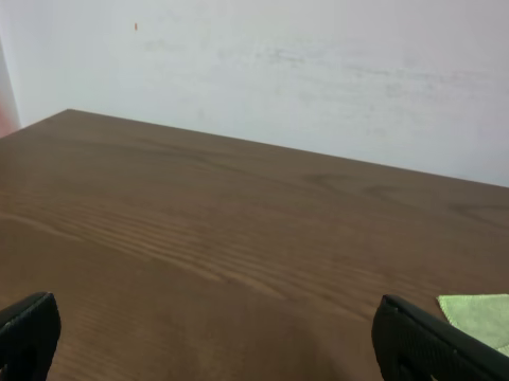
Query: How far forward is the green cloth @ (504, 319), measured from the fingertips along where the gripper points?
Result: 156 mm
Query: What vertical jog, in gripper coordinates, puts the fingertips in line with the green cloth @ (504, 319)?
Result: 169 mm down
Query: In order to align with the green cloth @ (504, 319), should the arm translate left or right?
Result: Right
